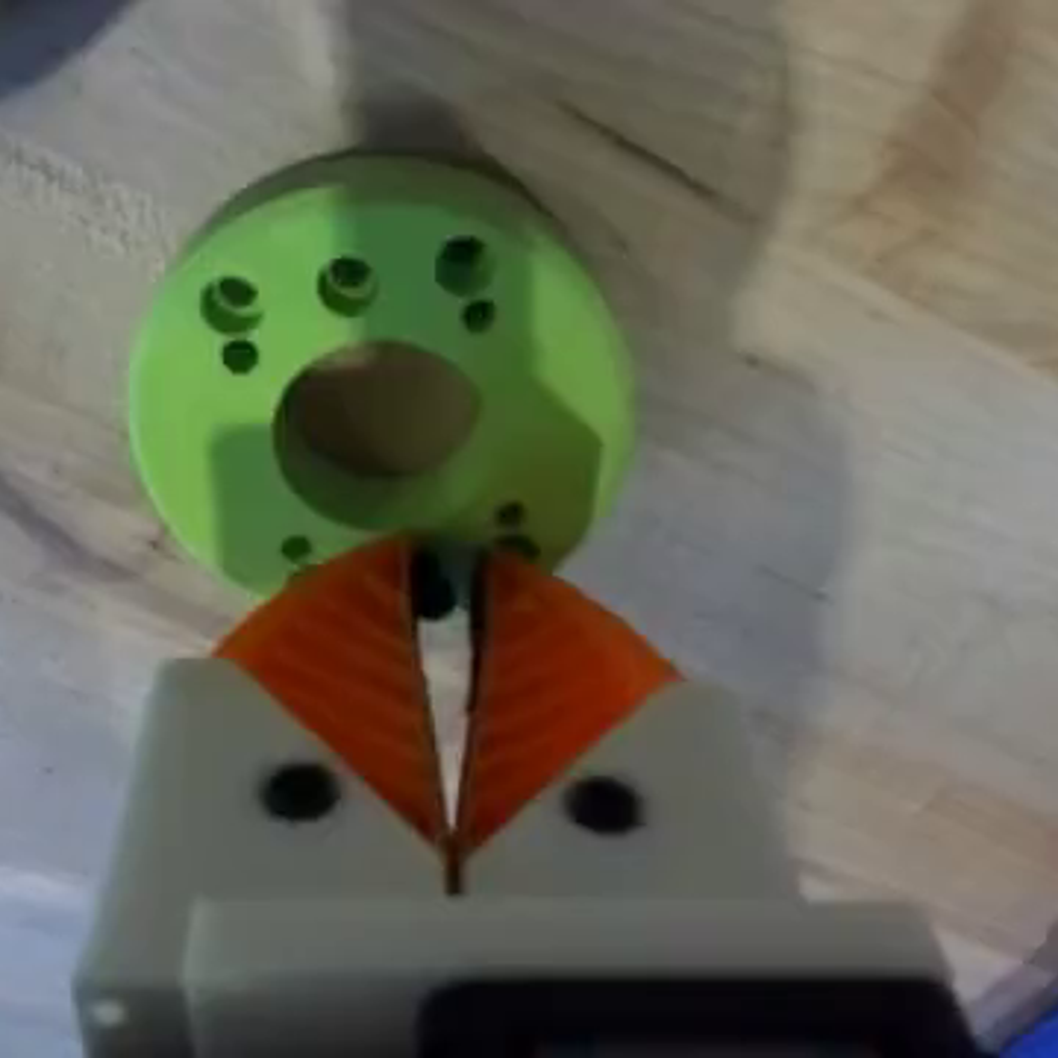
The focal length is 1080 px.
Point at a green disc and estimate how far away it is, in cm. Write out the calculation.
Location: (383, 377)
Opposite edges: (130, 391), (624, 345)
Span in the image = √((624 − 130)² + (391 − 345)²) = 496 px
True span ≈ 8.4 cm
Distance from the camera = focal length × true span / span in the image = 1080 × 8.4 / 496 = 18.3 cm
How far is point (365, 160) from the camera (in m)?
0.174
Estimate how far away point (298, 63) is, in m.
0.173
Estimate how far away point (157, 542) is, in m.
0.223
